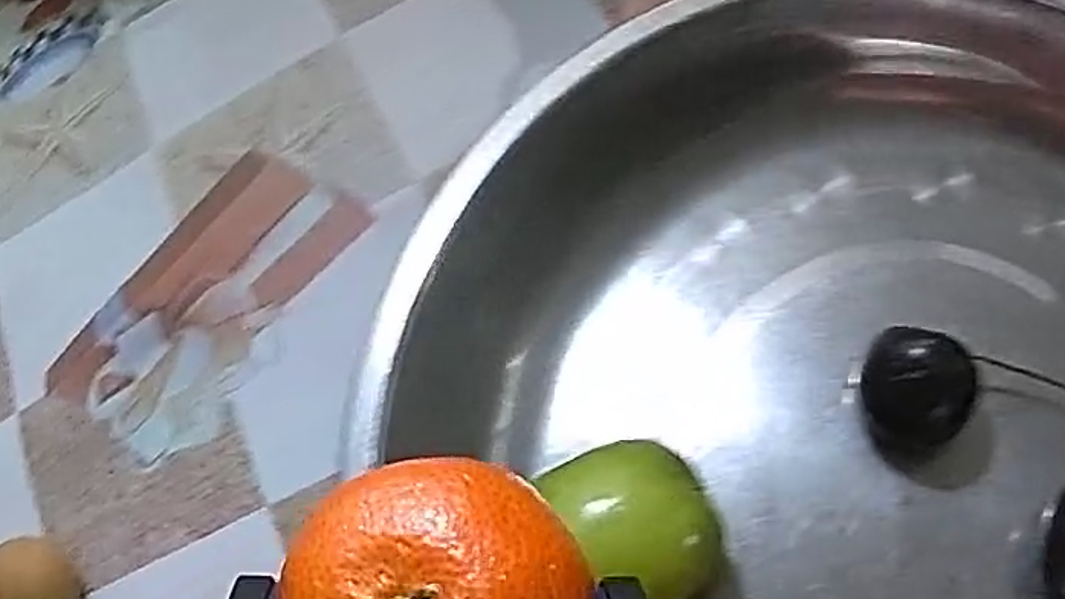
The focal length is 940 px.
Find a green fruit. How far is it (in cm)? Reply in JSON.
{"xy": [631, 501], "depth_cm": 16.5}
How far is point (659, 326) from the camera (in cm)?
21.0
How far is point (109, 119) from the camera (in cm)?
29.0
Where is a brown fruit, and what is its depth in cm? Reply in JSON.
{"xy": [29, 578], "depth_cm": 21.4}
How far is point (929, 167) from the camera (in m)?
0.202
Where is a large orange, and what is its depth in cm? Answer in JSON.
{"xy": [436, 598], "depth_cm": 10.2}
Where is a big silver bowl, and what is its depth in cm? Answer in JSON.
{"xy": [682, 240], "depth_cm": 21.4}
